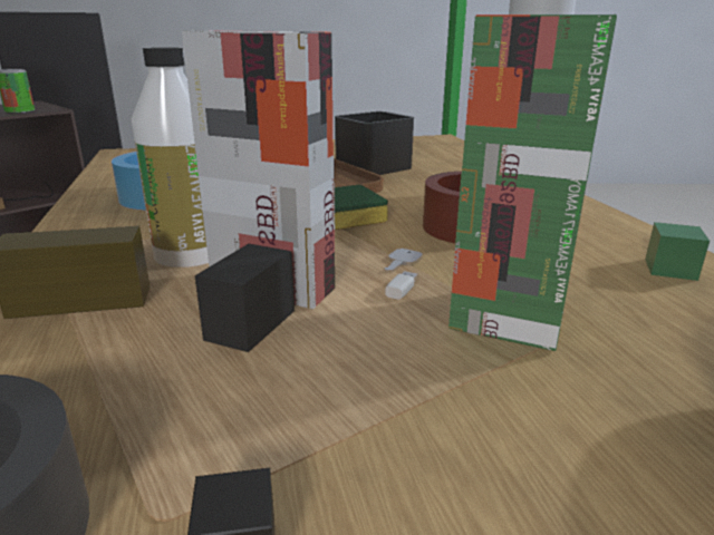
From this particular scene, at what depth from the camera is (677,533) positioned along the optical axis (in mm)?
226

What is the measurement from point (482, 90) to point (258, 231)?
0.596 ft

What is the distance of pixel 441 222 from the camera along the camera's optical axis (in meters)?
0.526

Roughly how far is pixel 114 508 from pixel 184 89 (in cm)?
31.3

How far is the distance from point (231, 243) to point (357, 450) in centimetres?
19.9

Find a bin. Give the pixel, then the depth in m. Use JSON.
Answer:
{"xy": [375, 140], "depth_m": 0.736}

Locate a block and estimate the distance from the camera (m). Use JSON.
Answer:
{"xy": [68, 271], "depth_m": 0.379}

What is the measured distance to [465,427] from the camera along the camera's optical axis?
285mm

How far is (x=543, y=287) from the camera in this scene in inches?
13.19

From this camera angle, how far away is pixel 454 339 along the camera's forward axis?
36.2 centimetres

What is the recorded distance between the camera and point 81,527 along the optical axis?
0.222m

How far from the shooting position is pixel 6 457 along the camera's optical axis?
24.4cm

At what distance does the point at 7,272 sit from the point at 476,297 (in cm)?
31.9

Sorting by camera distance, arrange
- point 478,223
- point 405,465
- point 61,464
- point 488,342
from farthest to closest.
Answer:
point 488,342 > point 478,223 > point 405,465 > point 61,464

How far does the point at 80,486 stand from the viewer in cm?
22.5

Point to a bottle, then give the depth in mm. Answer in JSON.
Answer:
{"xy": [169, 162], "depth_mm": 430}

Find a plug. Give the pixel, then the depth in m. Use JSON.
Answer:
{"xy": [401, 285], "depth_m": 0.413}

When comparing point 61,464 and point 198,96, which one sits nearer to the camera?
point 61,464

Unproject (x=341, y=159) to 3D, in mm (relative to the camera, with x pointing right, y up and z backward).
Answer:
(-21, 156, -783)

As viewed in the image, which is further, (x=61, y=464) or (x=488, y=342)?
(x=488, y=342)

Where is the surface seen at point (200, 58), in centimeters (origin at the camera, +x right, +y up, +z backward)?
(-10.3, 13.8, -35.7)
